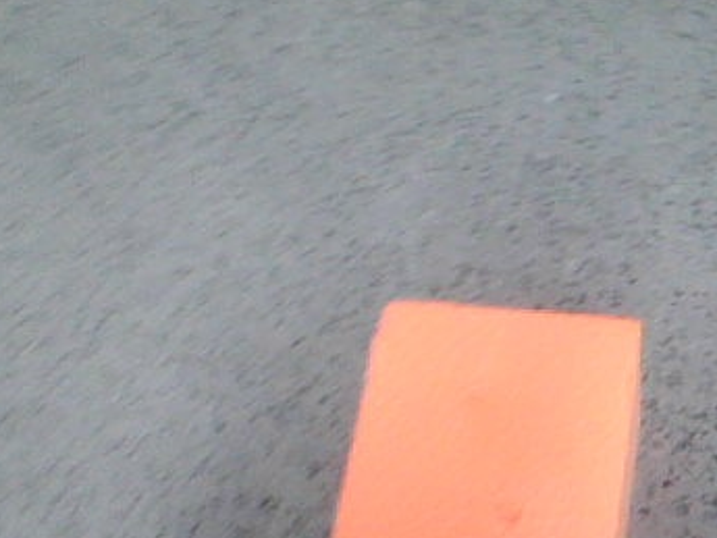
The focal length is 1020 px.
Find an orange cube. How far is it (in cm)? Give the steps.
Position in the image: (489, 478)
Opposite edges: (351, 449), (630, 481)
Size in the image = √((630 − 351)² + (481 − 449)²) = 281 px
Physical size ≈ 6.0 cm
Distance = focal length × physical size / size in the image = 1020 × 6.0 / 281 = 21.8 cm
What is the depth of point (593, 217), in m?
0.308
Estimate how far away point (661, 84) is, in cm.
32.1
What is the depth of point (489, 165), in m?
0.323
